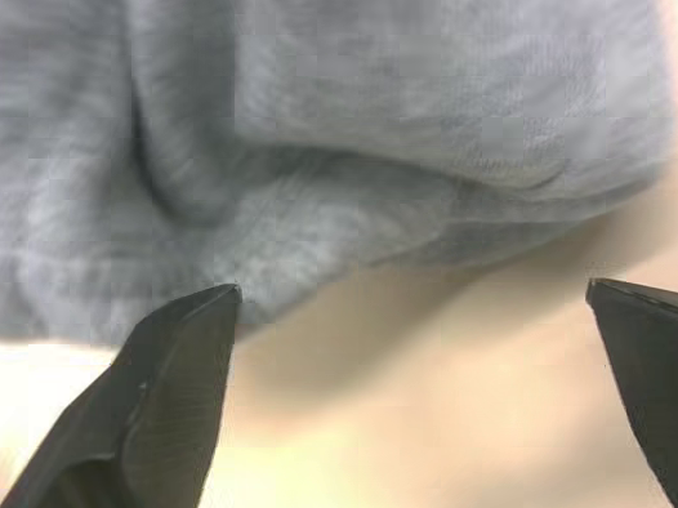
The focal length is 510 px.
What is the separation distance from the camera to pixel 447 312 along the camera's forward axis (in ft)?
0.494

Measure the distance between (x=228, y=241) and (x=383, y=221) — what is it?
0.031 m

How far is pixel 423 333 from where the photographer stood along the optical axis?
157 mm

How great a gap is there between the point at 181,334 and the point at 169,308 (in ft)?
0.033

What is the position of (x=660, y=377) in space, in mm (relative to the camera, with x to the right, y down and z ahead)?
(54, 21, 82)

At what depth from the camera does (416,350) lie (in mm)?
158

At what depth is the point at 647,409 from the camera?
8.6 centimetres

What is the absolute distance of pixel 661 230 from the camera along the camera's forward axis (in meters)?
0.109

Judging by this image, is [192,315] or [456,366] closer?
[192,315]

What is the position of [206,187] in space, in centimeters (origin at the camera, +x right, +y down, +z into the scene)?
(-2.5, -1.3, 9.8)

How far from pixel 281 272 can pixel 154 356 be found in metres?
0.035

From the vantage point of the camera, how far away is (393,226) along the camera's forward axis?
9.9cm

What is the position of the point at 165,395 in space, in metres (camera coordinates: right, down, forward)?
(-0.023, 0.019, 0.069)

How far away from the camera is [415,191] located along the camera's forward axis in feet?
0.319

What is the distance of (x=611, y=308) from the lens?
0.331 feet

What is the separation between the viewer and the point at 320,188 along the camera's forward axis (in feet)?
0.320

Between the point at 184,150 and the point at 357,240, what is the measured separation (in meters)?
0.035

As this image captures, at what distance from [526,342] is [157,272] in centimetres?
9.3
